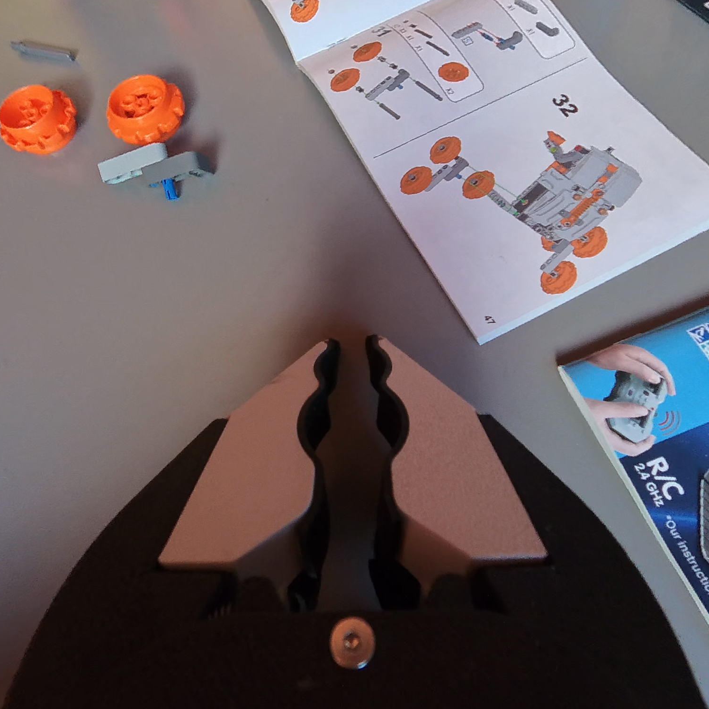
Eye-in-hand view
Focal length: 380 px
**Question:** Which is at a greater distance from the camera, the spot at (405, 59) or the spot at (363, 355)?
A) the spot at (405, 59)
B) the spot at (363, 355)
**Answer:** A

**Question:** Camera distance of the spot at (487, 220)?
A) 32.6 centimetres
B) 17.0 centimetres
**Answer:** B

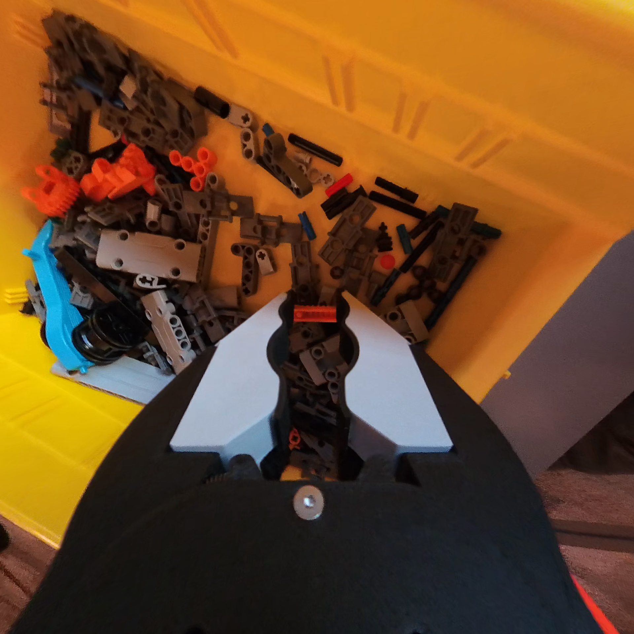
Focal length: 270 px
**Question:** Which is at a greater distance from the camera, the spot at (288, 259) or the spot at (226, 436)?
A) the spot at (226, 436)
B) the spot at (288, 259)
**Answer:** B

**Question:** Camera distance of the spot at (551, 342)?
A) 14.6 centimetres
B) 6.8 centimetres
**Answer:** A

